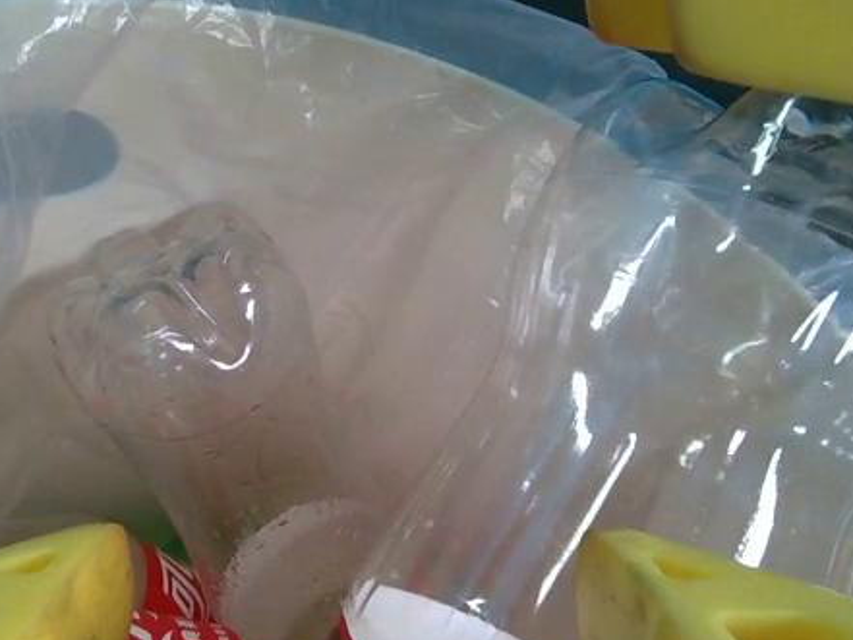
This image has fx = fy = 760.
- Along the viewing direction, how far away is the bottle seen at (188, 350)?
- 17.4 centimeters
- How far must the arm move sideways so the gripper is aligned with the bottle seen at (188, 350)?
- 3.8 centimeters to the left
